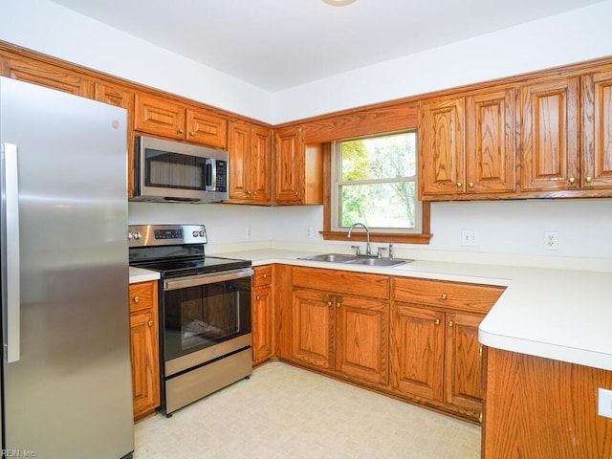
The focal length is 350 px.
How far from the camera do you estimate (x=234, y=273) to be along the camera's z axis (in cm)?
256

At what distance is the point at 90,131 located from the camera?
1.63 m

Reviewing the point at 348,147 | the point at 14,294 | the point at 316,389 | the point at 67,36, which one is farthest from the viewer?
the point at 348,147

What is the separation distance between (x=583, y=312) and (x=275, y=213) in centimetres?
287

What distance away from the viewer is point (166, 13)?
2062 mm

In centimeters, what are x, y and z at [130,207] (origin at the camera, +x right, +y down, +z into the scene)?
(-129, -17, 259)

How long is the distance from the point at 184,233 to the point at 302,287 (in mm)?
1050

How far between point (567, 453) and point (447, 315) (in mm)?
1243

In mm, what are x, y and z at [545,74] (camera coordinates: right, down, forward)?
(1407, -913, 2068)

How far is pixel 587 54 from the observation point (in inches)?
77.2

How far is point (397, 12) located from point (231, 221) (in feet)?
7.05

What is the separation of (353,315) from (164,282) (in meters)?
1.31

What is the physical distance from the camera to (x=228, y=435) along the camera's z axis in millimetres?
2014

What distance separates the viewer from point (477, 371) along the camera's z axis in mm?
2064

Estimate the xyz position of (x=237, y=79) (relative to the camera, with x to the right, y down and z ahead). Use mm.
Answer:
(-591, -1293, 3043)

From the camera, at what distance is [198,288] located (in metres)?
2.35

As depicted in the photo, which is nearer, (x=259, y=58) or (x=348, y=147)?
(x=259, y=58)

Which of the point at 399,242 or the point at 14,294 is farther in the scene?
the point at 399,242

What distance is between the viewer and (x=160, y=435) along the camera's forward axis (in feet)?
6.61

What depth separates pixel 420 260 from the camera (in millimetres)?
2748

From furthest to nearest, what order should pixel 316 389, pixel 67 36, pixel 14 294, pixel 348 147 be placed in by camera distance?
pixel 348 147
pixel 316 389
pixel 67 36
pixel 14 294

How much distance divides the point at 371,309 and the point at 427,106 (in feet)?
4.84

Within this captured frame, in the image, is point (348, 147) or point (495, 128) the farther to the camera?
point (348, 147)
